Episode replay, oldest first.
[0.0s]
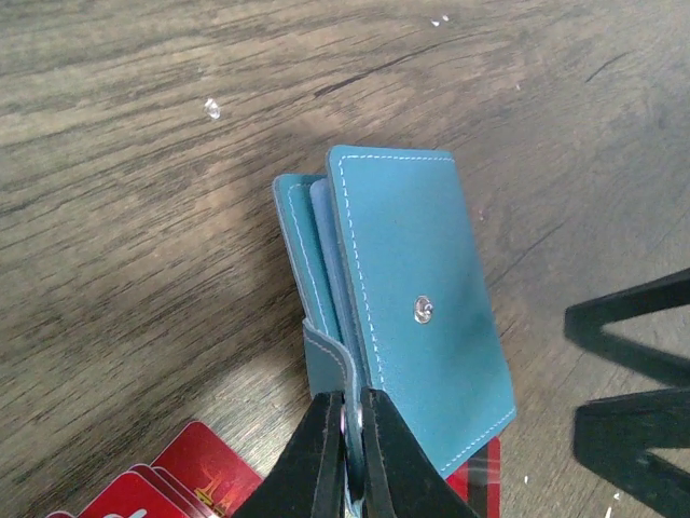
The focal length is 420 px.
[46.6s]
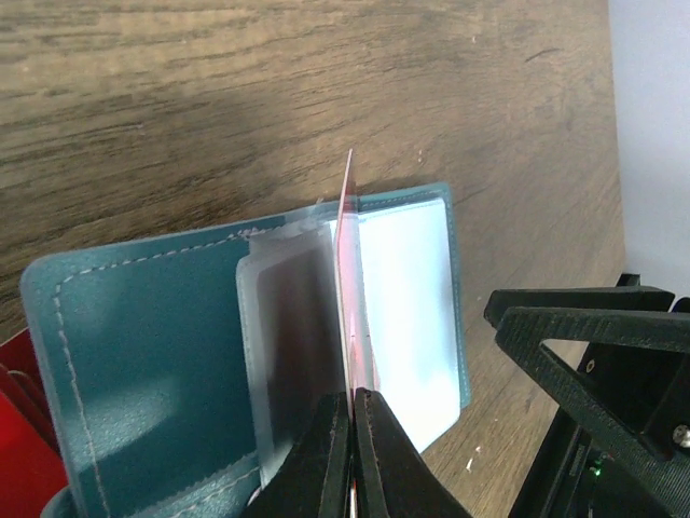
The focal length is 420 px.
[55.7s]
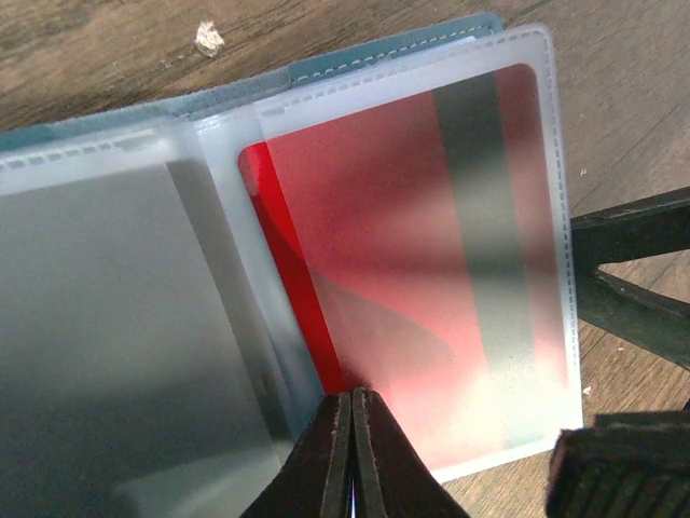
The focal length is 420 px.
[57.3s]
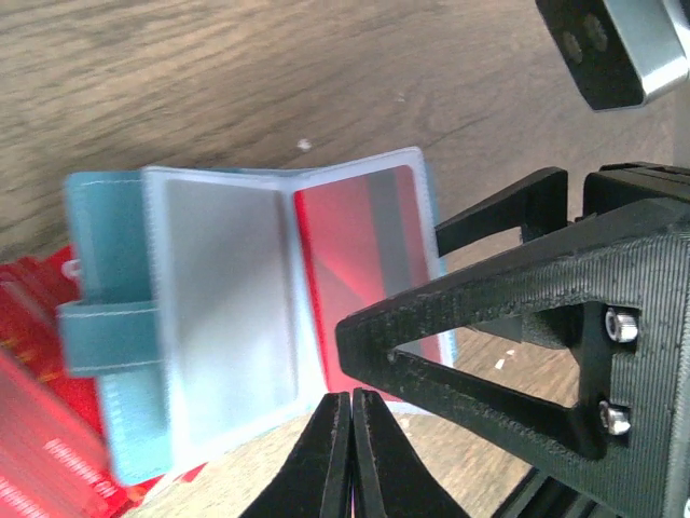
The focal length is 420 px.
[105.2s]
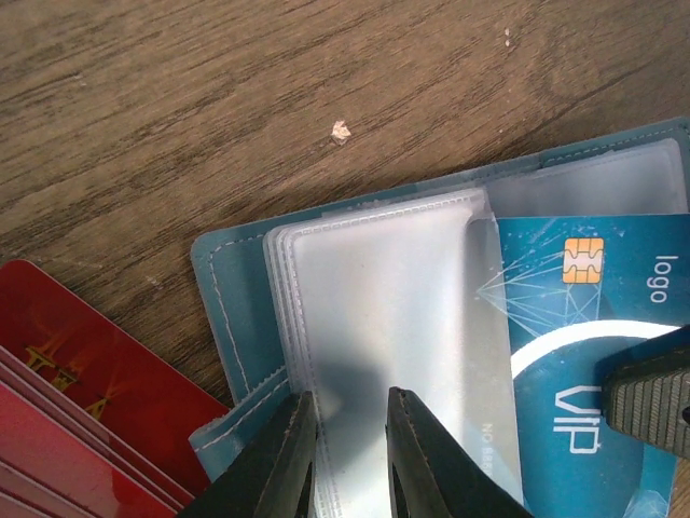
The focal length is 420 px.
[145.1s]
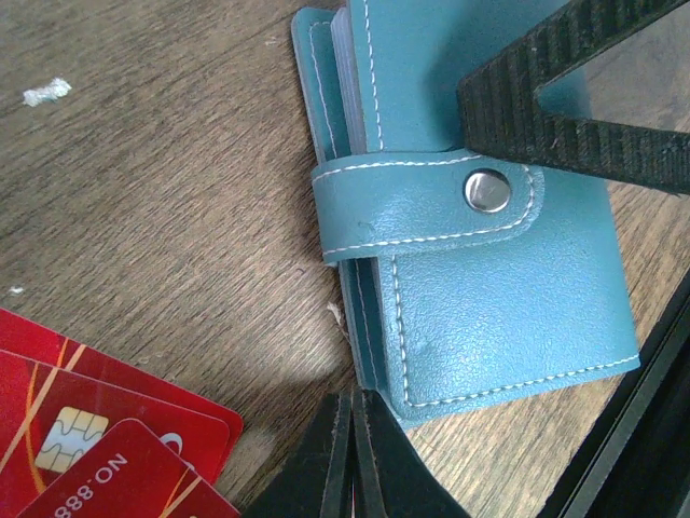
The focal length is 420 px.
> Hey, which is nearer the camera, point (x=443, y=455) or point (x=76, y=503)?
Point (x=76, y=503).
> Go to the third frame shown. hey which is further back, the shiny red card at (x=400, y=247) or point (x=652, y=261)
Point (x=652, y=261).
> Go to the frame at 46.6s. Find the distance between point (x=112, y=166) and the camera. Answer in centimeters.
Approximately 9.2 centimeters.
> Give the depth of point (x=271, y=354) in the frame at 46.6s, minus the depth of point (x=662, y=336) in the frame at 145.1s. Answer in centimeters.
-5.6 centimeters.
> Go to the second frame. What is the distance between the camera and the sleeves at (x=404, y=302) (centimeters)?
Approximately 14.6 centimeters.
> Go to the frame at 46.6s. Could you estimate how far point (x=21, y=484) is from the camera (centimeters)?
Approximately 7.4 centimeters.
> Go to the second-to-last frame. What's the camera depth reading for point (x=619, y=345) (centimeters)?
Approximately 10.2 centimeters.
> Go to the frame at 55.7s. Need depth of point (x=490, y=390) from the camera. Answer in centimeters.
Approximately 10.1 centimeters.
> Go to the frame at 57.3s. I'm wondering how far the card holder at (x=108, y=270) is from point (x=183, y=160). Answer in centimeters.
Approximately 5.4 centimeters.
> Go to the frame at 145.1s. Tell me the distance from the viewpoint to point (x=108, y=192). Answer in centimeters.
Approximately 8.4 centimeters.
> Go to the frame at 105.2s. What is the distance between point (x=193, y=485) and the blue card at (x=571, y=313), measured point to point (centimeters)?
Approximately 9.7 centimeters.
